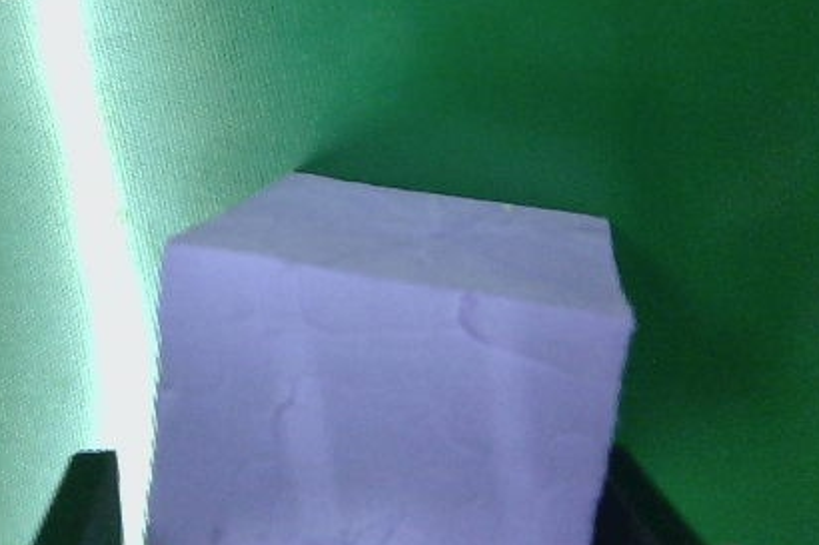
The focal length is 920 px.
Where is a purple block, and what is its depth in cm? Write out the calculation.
Pixel: (392, 378)
Edge pixels: (158, 397), (611, 426)
Size in the image = √((611 − 158)² + (426 − 397)²) = 454 px
True size ≈ 6.0 cm
Distance from the camera = focal length × true size ÷ size in the image = 920 × 6.0 ÷ 454 = 12.2 cm
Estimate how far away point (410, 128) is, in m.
0.169
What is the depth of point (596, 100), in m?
0.159
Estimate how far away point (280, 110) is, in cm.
17.5
